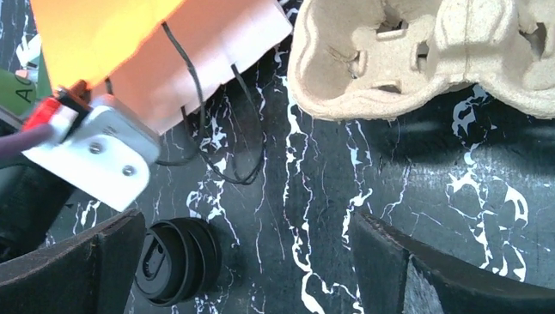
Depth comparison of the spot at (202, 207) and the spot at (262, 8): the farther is the spot at (202, 207).
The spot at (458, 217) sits 28.8 cm from the camera.
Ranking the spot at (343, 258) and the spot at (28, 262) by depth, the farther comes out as the spot at (343, 258).
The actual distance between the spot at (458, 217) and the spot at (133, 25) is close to 29.8 cm.
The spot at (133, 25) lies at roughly 30.1 cm from the camera.
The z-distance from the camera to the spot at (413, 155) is 31.2 cm.
